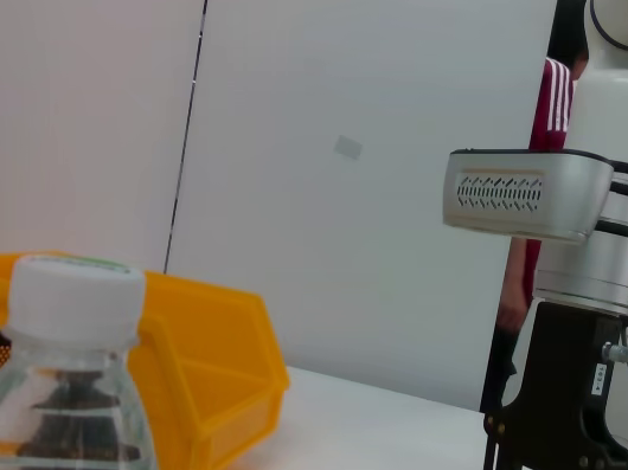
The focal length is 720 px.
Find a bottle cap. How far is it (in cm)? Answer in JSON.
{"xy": [66, 301], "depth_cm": 17.4}
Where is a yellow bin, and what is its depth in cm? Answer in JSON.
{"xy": [206, 366], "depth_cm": 54.2}
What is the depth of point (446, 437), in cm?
67.0
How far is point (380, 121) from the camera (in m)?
0.824
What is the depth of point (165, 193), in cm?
84.8
